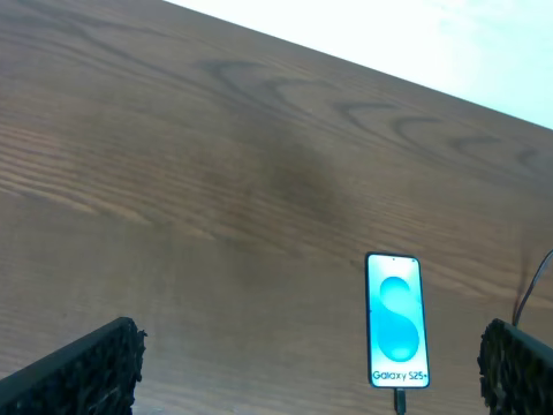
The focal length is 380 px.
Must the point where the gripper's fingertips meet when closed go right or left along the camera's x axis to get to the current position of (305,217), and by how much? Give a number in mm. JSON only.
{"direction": "right", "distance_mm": 31}

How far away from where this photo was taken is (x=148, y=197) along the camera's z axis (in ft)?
1.513

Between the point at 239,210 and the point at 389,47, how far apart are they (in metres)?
0.359

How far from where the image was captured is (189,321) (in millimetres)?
415

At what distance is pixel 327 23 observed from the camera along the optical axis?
1.859ft

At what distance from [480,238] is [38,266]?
0.561m

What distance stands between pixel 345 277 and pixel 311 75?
1.057 feet

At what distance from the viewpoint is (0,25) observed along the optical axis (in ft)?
1.700

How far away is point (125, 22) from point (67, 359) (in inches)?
23.41

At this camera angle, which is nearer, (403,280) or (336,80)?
(403,280)

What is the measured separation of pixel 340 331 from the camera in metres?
0.438

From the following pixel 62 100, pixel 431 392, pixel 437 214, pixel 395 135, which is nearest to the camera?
pixel 431 392

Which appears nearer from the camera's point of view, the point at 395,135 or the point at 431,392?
the point at 431,392

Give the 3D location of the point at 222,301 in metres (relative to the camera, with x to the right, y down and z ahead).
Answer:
(-0.059, 0.106, 0.429)

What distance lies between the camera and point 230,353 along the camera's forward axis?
40.8 centimetres

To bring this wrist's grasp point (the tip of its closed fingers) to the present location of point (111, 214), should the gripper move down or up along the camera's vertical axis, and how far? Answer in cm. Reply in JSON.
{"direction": "up", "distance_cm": 2.5}

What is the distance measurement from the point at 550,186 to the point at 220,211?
55.6 centimetres

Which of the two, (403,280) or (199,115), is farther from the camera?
(199,115)

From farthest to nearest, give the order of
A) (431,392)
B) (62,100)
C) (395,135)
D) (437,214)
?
1. (395,135)
2. (437,214)
3. (62,100)
4. (431,392)

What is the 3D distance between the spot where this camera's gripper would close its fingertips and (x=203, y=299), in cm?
35.0

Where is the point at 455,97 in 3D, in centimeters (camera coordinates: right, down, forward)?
(32.0, -19.6, 63.6)

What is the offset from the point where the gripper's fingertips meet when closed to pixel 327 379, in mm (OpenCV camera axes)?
(49, 159, 319)

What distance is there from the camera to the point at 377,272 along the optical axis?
46.7cm

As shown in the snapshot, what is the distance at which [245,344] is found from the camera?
0.415 metres

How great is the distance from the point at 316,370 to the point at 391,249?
18.4cm

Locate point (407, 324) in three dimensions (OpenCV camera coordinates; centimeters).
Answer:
(16.2, 14.5, 44.7)

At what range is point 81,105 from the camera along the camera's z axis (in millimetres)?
494
